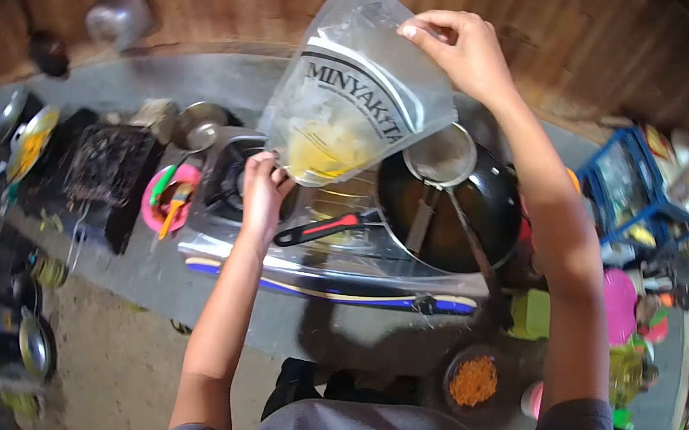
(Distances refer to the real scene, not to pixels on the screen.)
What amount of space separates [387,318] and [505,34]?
2.217 feet

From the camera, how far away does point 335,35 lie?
290 millimetres

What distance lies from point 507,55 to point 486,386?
0.770 m

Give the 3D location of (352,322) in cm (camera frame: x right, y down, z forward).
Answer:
(1.7, 25.4, 66.1)

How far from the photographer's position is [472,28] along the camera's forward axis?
0.211 meters

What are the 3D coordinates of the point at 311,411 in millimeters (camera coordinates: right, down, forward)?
(-35, 198, 247)

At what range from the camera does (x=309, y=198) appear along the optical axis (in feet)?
2.106

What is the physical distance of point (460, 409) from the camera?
1.851 feet

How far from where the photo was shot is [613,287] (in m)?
0.517

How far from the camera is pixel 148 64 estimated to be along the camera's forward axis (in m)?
0.639

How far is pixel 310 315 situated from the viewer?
665mm

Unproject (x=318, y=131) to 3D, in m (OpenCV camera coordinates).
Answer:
(-0.035, -0.109, 0.376)

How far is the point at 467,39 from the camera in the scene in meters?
0.217

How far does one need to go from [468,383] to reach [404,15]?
74.9 centimetres

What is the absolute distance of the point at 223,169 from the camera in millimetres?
652
